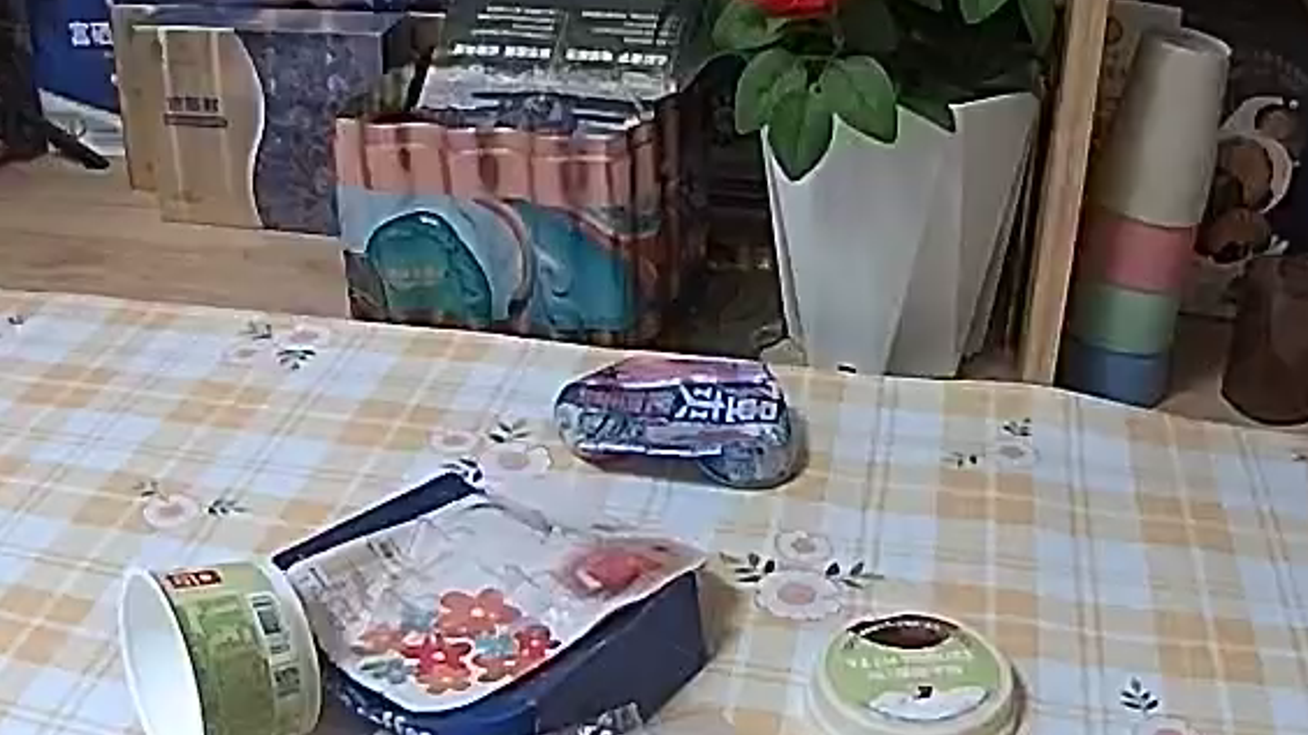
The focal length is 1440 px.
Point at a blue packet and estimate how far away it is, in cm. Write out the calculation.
Pixel: (685, 418)
Opposite edges: (554, 406), (799, 430)
Size in the image = sqrt((799 - 554)^2 + (430 - 406)^2) = 246 px
Actual size ≈ 12.7 cm
Depth = focal length * actual size / size in the image = 1440 * 12.7 / 246 = 74.3 cm
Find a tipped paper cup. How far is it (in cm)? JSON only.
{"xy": [212, 664], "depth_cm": 48.0}
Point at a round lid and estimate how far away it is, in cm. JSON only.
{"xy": [917, 687], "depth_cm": 56.7}
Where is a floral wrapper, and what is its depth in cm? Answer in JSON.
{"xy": [495, 620], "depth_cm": 55.9}
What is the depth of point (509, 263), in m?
0.850
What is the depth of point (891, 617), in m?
0.637
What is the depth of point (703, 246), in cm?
99.0
